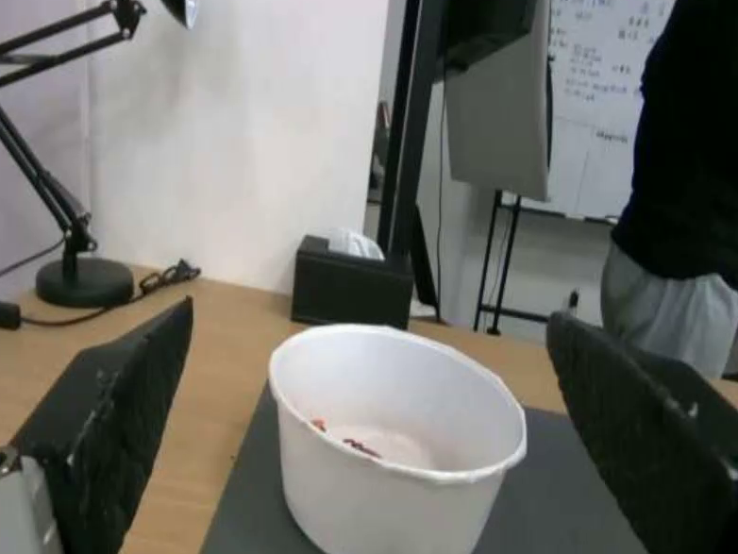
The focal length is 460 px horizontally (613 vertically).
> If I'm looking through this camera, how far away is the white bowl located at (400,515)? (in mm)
320 mm.
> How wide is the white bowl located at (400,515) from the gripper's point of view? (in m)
0.181 m.
